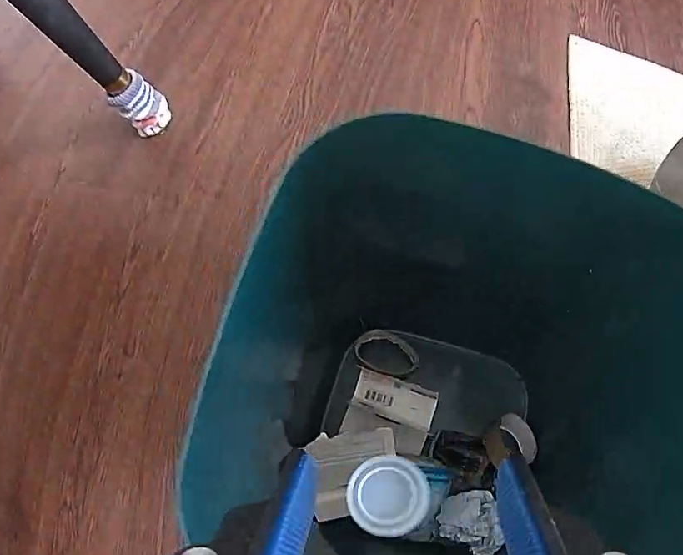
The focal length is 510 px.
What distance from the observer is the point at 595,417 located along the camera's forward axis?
12.22 inches

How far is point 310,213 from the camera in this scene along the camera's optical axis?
24.7 cm

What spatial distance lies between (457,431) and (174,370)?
27.4 centimetres

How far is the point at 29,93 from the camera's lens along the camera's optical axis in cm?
63.2

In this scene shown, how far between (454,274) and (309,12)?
49.6 cm

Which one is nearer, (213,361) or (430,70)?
(213,361)

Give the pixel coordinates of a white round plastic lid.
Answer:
[388, 496]

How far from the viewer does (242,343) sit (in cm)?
21.2

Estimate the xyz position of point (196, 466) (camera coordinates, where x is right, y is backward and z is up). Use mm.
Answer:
(-57, -182, -70)

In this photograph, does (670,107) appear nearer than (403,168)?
No

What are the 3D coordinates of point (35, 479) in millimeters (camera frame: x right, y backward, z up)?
(-330, -439, -198)

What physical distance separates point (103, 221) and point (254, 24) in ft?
1.099

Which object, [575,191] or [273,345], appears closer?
[575,191]

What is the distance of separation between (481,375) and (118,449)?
0.360 meters

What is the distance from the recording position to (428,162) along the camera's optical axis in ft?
0.800

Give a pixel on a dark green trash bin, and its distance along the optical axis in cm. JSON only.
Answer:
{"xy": [640, 249], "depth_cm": 23.7}

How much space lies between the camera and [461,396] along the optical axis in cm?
44.9

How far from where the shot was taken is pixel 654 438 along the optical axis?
229mm

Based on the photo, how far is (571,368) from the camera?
36.1 centimetres
